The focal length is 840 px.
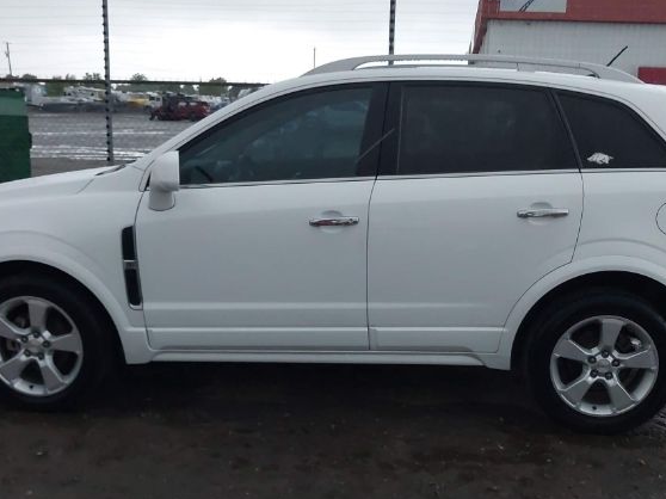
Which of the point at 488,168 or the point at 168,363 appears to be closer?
the point at 488,168

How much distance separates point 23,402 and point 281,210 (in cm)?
173

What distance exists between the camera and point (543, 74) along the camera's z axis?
4.43 m

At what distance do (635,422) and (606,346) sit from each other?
1.43 feet

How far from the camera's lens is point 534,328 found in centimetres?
425

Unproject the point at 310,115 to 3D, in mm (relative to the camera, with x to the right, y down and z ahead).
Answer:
(-112, -697, 4440)

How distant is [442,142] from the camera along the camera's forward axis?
14.2ft

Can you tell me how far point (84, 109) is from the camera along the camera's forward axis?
72.4ft

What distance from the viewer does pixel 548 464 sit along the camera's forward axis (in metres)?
3.93

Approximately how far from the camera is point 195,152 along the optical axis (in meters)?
4.42

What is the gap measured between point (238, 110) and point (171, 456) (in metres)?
1.77

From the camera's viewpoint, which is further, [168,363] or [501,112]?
[168,363]

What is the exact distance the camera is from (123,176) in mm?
4460

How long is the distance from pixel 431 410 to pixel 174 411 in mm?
1411

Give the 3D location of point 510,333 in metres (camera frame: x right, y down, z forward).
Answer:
(0.90, 0.43, 4.23)

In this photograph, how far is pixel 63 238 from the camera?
4.38 meters

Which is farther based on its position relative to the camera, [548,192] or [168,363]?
[168,363]

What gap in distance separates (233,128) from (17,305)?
1.45 m

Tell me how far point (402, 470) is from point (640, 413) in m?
1.31

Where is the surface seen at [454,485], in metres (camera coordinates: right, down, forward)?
(0.55, 1.06, 3.72)

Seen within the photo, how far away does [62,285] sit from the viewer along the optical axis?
14.5 feet
